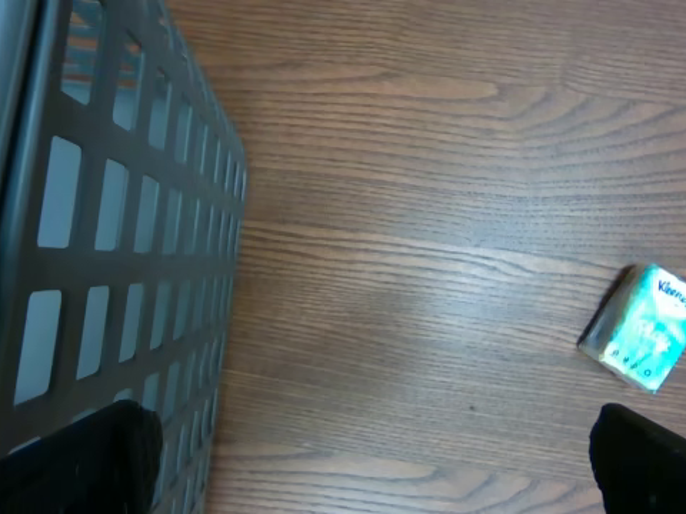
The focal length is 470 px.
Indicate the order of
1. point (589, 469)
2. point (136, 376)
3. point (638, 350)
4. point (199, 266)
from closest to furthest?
1. point (136, 376)
2. point (199, 266)
3. point (638, 350)
4. point (589, 469)

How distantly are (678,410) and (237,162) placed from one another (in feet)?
1.164

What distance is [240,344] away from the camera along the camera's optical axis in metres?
0.347

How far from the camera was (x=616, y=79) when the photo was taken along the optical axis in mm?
328

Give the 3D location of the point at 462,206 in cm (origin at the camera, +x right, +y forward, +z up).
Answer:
(8.8, 33.5, 3.7)

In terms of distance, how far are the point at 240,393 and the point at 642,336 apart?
0.926ft

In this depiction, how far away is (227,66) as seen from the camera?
0.354 metres

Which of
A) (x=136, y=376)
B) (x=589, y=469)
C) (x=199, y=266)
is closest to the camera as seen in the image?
(x=136, y=376)

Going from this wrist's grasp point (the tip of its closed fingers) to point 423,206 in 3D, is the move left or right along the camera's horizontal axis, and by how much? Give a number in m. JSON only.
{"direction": "right", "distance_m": 0.055}

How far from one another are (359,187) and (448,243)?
0.252 ft

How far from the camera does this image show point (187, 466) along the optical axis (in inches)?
9.93

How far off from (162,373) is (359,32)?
27.9cm

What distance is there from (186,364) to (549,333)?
0.246 meters

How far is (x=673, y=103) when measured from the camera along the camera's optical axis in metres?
0.324

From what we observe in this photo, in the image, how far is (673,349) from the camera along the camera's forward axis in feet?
0.957

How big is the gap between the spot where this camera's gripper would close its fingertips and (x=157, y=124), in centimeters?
12.5

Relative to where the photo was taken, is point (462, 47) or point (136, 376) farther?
point (462, 47)

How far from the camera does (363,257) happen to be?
341mm

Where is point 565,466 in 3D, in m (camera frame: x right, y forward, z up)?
(0.161, 0.324, -0.152)

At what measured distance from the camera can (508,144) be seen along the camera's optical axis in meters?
0.334

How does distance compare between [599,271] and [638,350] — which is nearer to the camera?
[638,350]

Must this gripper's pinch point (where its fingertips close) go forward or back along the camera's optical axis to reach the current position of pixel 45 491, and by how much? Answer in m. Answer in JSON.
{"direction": "back", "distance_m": 0.025}

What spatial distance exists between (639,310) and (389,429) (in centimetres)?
19.0

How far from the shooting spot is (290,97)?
0.349 meters

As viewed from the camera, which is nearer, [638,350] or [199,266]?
[199,266]

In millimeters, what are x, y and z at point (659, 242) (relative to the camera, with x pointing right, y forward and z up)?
(230, 322, 11)

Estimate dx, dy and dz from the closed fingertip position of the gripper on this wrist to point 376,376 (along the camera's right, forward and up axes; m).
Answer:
(0.020, 0.243, -0.053)
